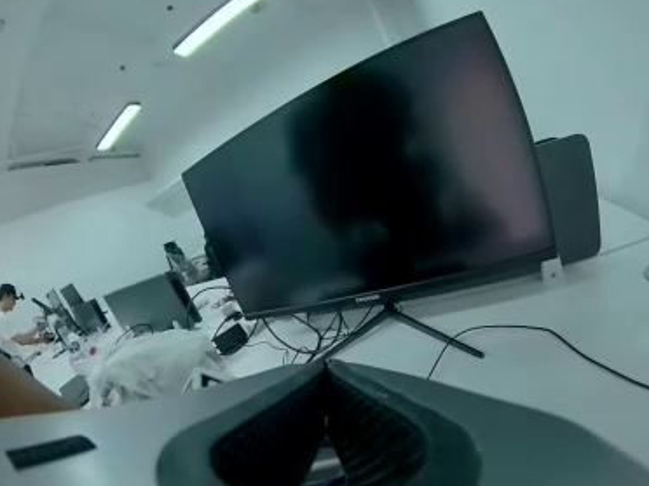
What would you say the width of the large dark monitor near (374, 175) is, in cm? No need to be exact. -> Roughly 37 centimeters.
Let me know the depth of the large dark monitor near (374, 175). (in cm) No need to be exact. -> Roughly 39 centimeters.
